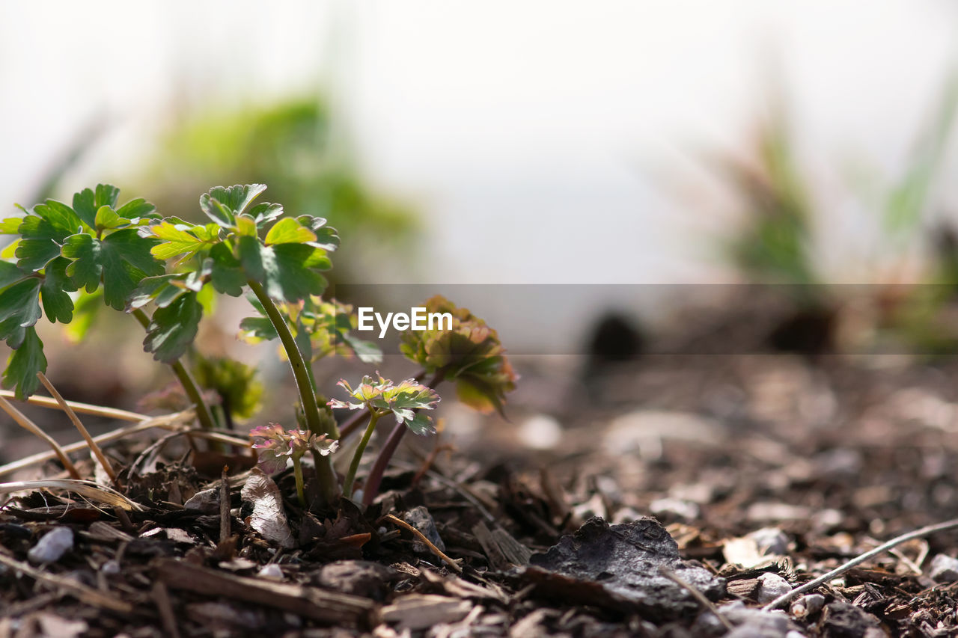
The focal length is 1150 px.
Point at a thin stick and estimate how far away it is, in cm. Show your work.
Position in the image: (78, 426)
Endpoints: (40, 372), (116, 481)
Span in the image = √((116 - 40)² + (481 - 372)²) = 133 px
Physical span ≈ 3.0 cm
Distance = focal length × physical span / span in the image = 1150 × 3.0 / 133 = 25.9 cm
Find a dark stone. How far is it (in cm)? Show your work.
Position in the image: (623, 571)
Endpoints: (531, 559), (724, 584)
Span in the image = √((724 - 531)² + (584 - 559)²) = 195 px
Physical span ≈ 4.2 cm
Distance = focal length × physical span / span in the image = 1150 × 4.2 / 195 = 24.8 cm
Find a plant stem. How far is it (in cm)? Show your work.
Position in the image: (303, 391)
Endpoints: (257, 282), (335, 497)
Span in the image = √((335 - 257)² + (497 - 282)²) = 229 px
Physical span ≈ 5.0 cm
Distance = focal length × physical span / span in the image = 1150 × 5.0 / 229 = 25.1 cm
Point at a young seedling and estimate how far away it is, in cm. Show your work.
Position in the image: (455, 366)
Endpoints: (363, 502), (486, 326)
Span in the image = √((486 - 363)² + (502 - 326)²) = 215 px
Physical span ≈ 5.0 cm
Distance = focal length × physical span / span in the image = 1150 × 5.0 / 215 = 26.7 cm
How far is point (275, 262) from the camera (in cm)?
23.4
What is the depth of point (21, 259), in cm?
24.5
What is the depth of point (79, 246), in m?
0.246
